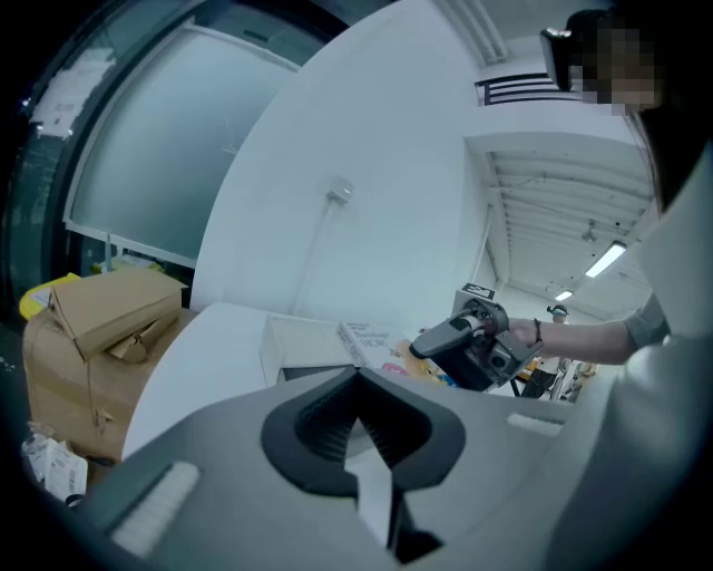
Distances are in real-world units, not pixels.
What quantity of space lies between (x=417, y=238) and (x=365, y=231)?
38.8 cm

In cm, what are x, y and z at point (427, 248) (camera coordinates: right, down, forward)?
(44.9, -24.0, 100.7)

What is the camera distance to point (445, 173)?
93.2cm

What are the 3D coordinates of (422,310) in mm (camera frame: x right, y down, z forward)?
(502, 188, 1217)

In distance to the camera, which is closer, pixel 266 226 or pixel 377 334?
pixel 377 334

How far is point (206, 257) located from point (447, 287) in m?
1.605

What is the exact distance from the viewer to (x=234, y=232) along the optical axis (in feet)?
1.312

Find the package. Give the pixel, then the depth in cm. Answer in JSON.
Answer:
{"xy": [373, 339], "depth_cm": 19.9}

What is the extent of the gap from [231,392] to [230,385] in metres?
0.012

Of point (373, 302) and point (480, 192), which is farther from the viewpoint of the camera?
point (480, 192)

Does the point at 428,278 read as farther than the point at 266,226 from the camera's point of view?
Yes

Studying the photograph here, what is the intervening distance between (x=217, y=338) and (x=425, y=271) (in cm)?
110.5

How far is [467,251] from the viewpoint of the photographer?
1543 millimetres

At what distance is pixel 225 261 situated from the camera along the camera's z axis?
0.405m

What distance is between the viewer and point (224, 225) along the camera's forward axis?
0.377 metres

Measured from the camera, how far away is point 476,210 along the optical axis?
1.461 meters

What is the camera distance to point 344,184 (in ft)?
1.847

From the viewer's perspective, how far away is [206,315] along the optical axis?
0.988 ft
